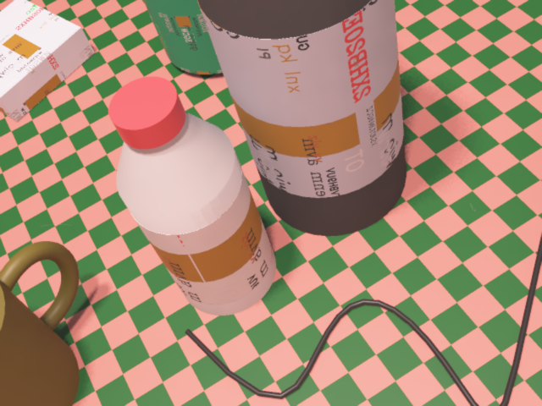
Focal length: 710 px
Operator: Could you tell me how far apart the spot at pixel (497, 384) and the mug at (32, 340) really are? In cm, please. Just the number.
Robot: 23.0
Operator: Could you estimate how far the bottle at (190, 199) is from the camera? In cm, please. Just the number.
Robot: 31.5
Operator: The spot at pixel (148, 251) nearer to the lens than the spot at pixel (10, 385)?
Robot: Nope
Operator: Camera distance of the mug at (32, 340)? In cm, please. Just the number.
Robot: 35.0
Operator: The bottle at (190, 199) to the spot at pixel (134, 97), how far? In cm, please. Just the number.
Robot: 5.1
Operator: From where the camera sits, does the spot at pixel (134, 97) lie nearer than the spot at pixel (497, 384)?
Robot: Yep
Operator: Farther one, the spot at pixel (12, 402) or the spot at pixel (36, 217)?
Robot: spot at pixel (36, 217)
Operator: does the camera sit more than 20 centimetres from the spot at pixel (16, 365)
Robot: Yep
